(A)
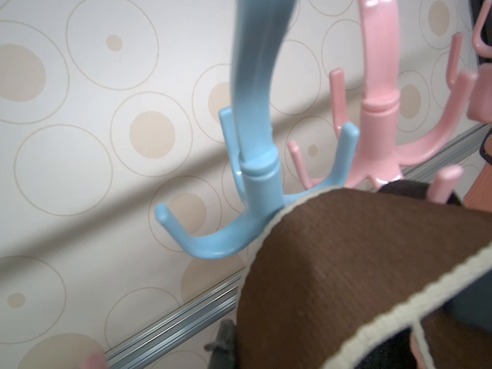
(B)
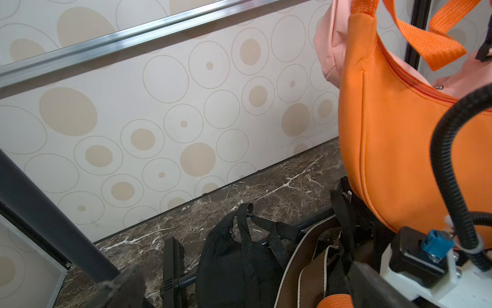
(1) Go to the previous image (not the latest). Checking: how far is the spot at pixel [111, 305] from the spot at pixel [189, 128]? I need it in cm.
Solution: 24.6 cm
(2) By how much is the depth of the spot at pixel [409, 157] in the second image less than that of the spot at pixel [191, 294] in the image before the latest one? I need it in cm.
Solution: 16.2 cm
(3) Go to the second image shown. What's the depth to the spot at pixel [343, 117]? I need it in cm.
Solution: 22.9 cm
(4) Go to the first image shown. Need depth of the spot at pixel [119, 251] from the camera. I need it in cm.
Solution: 34.4 cm
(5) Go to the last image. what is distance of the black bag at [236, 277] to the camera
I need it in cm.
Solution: 36.6 cm
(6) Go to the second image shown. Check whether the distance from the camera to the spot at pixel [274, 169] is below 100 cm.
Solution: Yes
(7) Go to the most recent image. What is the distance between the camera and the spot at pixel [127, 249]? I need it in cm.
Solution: 53.5 cm
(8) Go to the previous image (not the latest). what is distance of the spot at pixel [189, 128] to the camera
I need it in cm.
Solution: 35.8 cm
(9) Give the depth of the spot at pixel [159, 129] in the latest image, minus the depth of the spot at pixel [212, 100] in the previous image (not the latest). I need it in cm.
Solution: 18.4 cm
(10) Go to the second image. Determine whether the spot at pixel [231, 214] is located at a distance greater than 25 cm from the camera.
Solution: Yes
